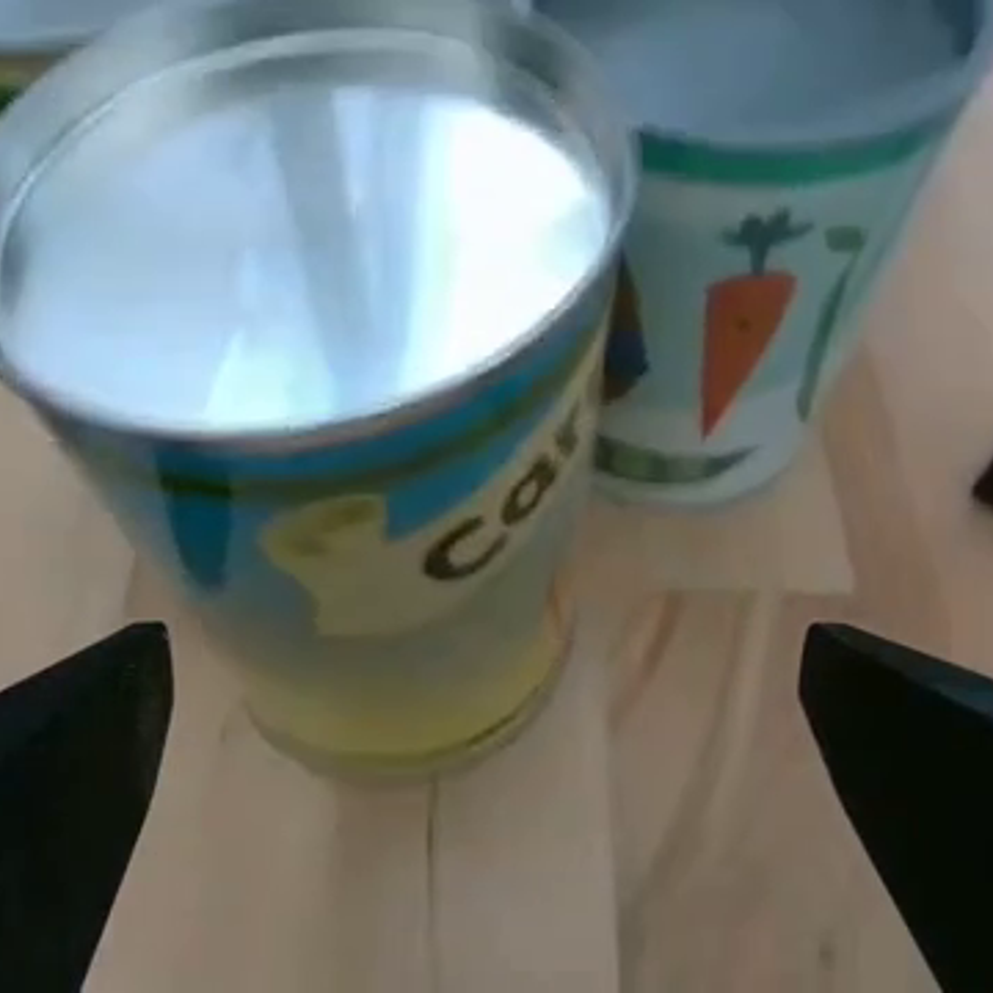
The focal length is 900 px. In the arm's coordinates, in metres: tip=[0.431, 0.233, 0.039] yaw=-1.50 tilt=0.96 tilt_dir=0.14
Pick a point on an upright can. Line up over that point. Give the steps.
Upright can: at (299, 359)
Spot straight below the gripper: (501, 653)
Error right in the image ~ -0.016 m
Error up in the image ~ 0.010 m
Image right, in the arm's axes = (cos(yaw), sin(yaw)) = (cos(-1.50), sin(-1.50)) = (0.071, -0.997)
Image up, in the arm's axes = (-sin(yaw), cos(yaw)) = (0.997, 0.071)
Move = error right * image right + error up * image up = -0.016 * (0.071, -0.997) + 0.010 * (0.997, 0.071) = (0.009, 0.017) m
New position = tip + move = (0.431, 0.233) + (0.009, 0.017) = (0.440, 0.250) m
Length of the move = sqrt(0.009**2 + 0.017**2) = 0.019 m
Already lined up (within 0.02 m)? 0.019 < 0.02, so yes
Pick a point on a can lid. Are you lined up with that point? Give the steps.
Can lid: at (299, 235)
Spot straight below the gripper: (501, 653)
Error right in the image ~ -0.018 m
Error up in the image ~ 0.027 m
Image right, in the arm's axes = (cos(yaw), sin(yaw)) = (cos(-1.50), sin(-1.50)) = (0.071, -0.997)
Image up, in the arm's axes = (-sin(yaw), cos(yaw)) = (0.997, 0.071)
Move = error right * image right + error up * image up = -0.018 * (0.071, -0.997) + 0.027 * (0.997, 0.071) = (0.026, 0.020) m
New position = tip + move = (0.431, 0.233) + (0.026, 0.020) = (0.457, 0.253) m
Length of the move = sqrt(0.026**2 + 0.020**2) = 0.033 m
Lined up (within 0.02 m)? 0.033 >= 0.02, so no
